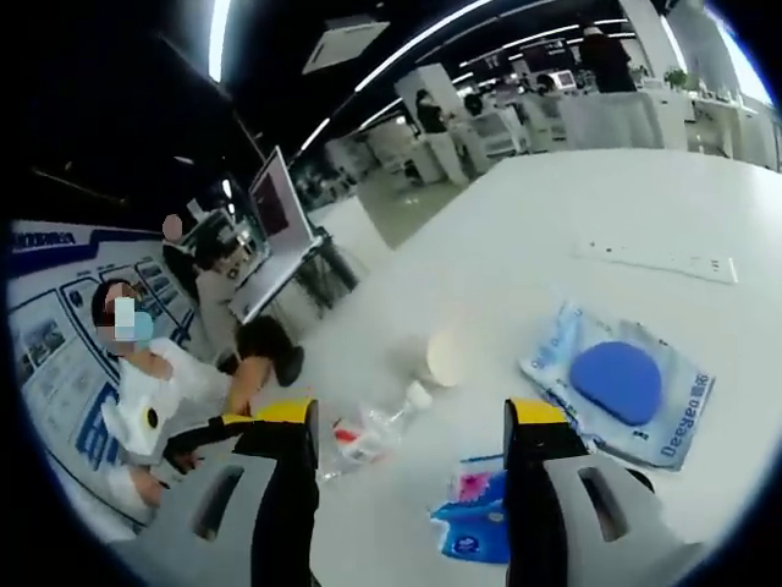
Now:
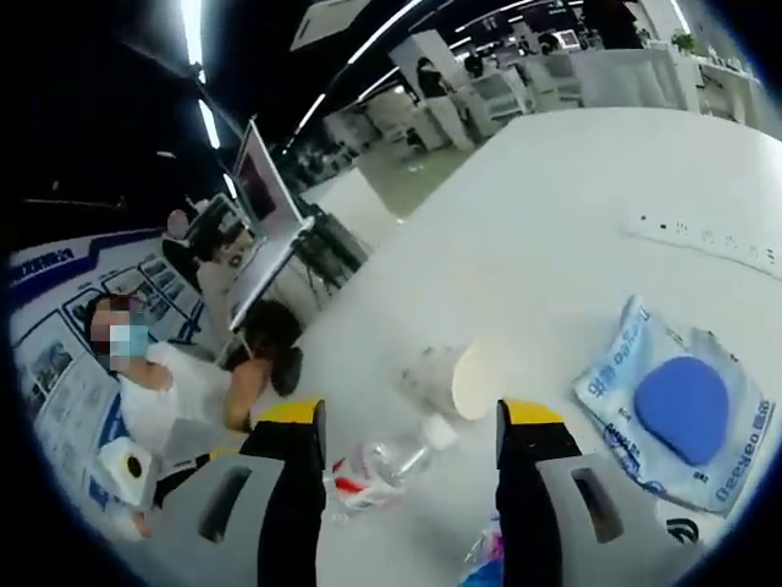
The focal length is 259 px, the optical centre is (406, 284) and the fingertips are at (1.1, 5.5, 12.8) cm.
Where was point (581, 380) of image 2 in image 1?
[525, 359]
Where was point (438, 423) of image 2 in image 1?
[417, 387]
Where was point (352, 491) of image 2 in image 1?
[349, 440]
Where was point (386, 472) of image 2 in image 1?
[377, 423]
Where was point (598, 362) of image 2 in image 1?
[539, 345]
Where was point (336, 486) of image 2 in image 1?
[335, 436]
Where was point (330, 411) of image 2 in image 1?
[328, 394]
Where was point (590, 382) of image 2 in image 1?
[533, 359]
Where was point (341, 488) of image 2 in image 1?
[340, 438]
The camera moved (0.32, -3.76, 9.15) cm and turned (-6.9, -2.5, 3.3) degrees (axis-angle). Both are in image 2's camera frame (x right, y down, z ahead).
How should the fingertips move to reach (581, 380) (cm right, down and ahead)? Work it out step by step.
Match in image 1: (525, 359)
Lens distortion: too large to triangulate
Depth ≈ 16.3 cm
Right of the camera ≈ 14.0 cm
Down from the camera ≈ 7.7 cm
From the fingertips = (right, down, depth) − fingertips = (14.0, 7.7, 16.3) − (1.1, 5.5, 12.8) = (12.9, 2.2, 3.5) cm
Is that point where the fingertips would close? no
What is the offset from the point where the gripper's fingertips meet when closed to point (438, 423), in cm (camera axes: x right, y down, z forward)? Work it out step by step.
Match in image 1: (417, 387)
Lens distortion: too large to triangulate
Depth ≈ 18.9 cm
Right of the camera ≈ 2.5 cm
Down from the camera ≈ 11.4 cm
From the fingertips = (right, down, depth) − fingertips = (2.5, 11.4, 18.9) − (1.1, 5.5, 12.8) = (1.4, 5.9, 6.1) cm
Is that point where the fingertips would close? no
